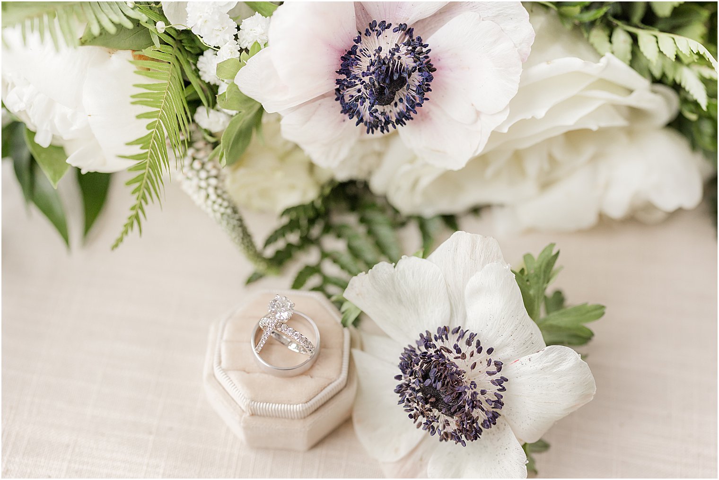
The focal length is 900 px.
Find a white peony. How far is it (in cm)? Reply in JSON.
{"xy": [564, 149], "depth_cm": 35.0}
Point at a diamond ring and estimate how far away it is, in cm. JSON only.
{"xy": [284, 336], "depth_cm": 30.2}
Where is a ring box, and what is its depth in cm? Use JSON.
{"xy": [270, 392], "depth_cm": 29.9}
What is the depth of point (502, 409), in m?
0.286
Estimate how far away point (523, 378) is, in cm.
27.7
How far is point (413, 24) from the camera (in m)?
0.293
